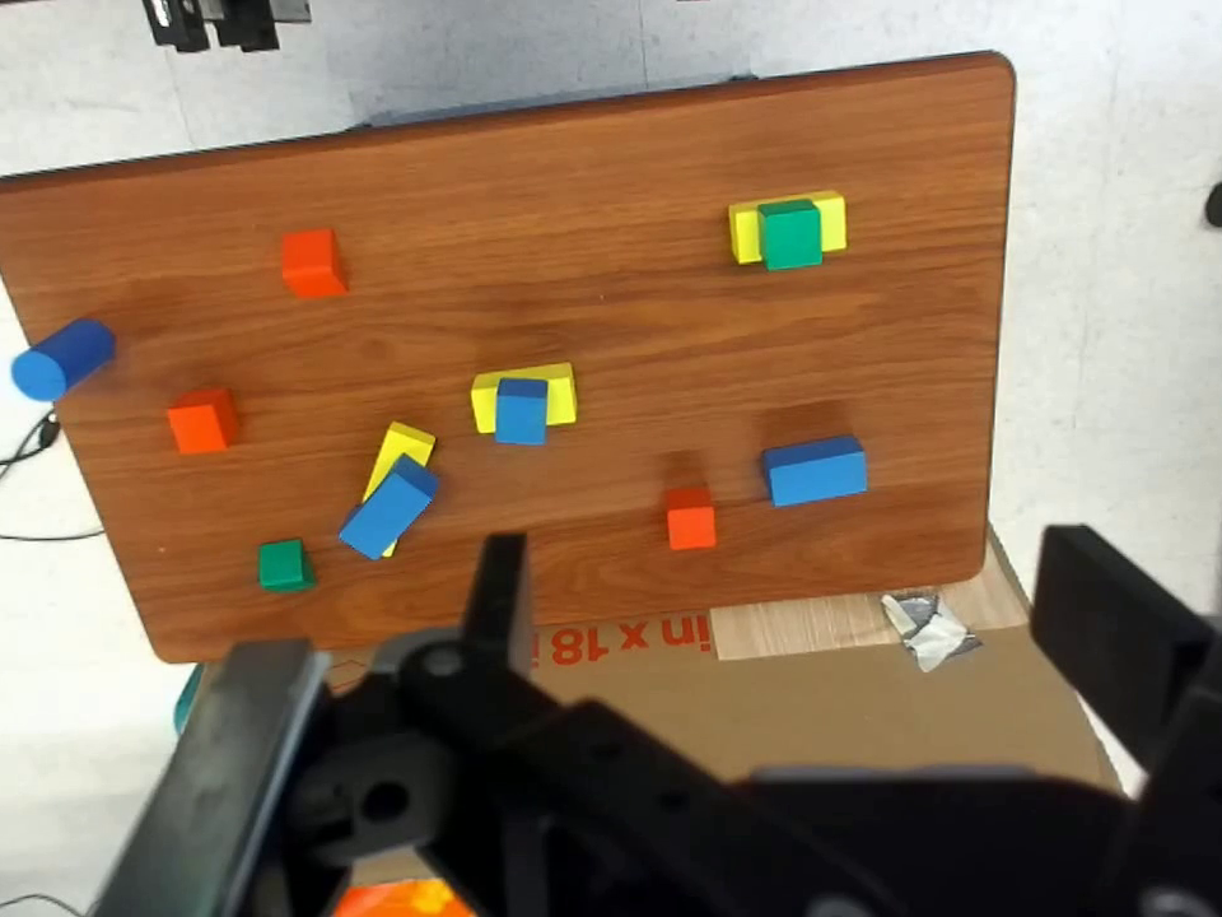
* **the table max extent:** 0.586 m
* **breadth of the table:** 0.339 m
* **camera-to-table distance:** 0.555 m
* **the blue cube z-depth:** 0.520 m
